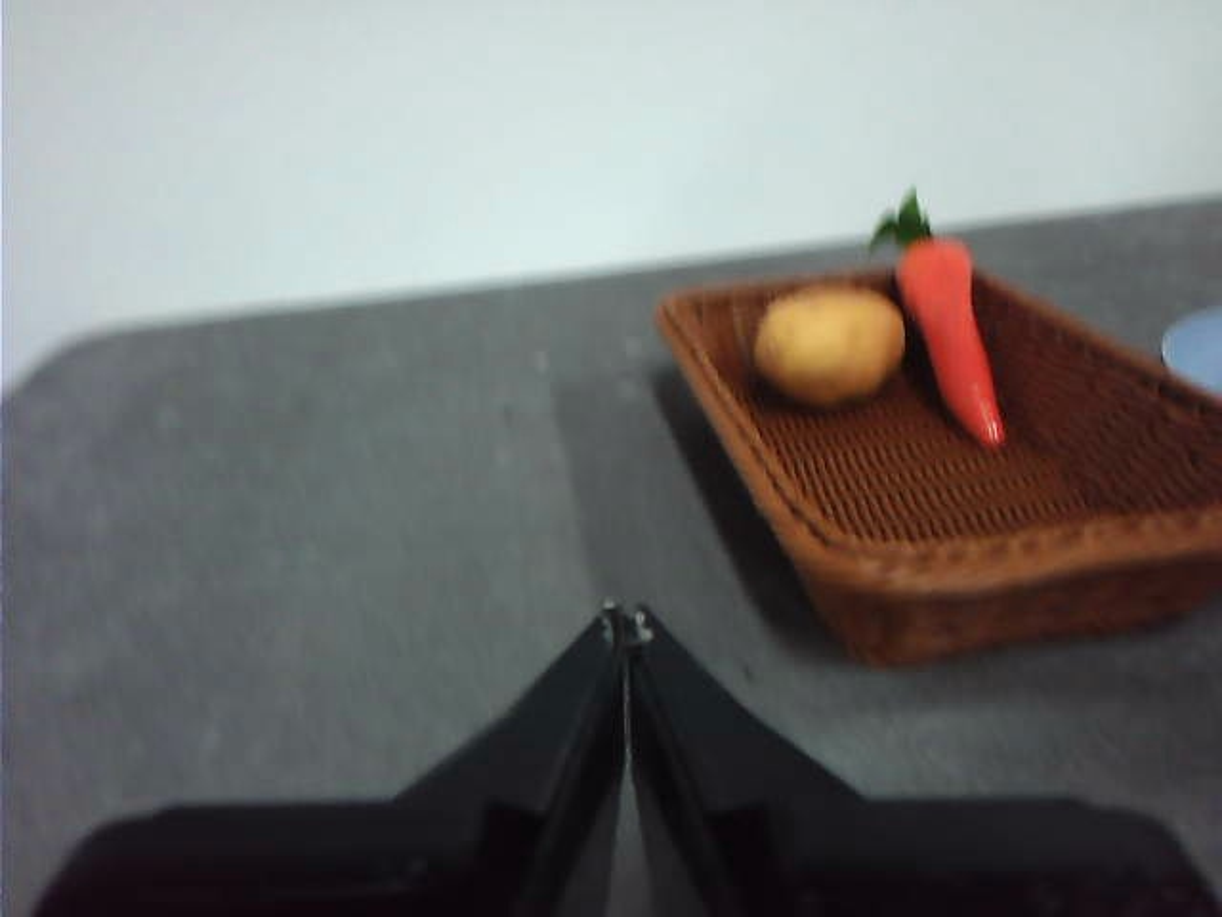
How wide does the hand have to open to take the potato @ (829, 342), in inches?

~3.0 inches

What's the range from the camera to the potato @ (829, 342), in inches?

~16.8 inches

